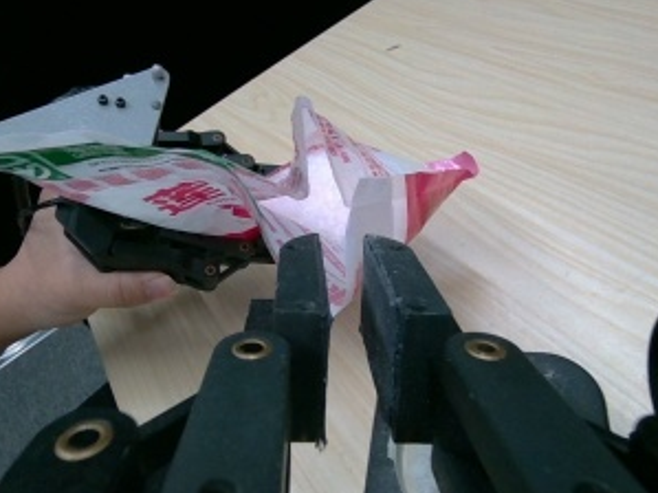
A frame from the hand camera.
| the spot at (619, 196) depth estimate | 30.0 centimetres |
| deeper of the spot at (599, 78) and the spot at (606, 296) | the spot at (599, 78) |
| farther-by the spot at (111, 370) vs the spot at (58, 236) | 7.7 centimetres |
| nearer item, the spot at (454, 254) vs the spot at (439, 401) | the spot at (439, 401) |
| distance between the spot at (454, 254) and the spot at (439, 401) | 23.9 centimetres |
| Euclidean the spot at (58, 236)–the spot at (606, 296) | 29.8 centimetres |
